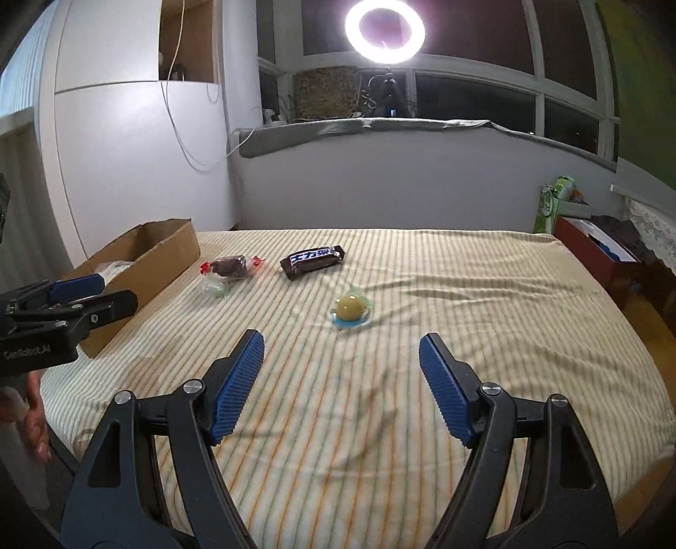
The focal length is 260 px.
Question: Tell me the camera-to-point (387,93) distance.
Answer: The distance from the camera to point (387,93) is 0.702 m.

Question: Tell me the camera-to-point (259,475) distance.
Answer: The distance from the camera to point (259,475) is 0.113 m.

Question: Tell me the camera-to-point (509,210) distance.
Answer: The distance from the camera to point (509,210) is 0.727 m.

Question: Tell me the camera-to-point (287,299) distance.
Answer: The distance from the camera to point (287,299) is 0.269 m.

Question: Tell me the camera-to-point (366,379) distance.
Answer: The distance from the camera to point (366,379) is 0.176 m.

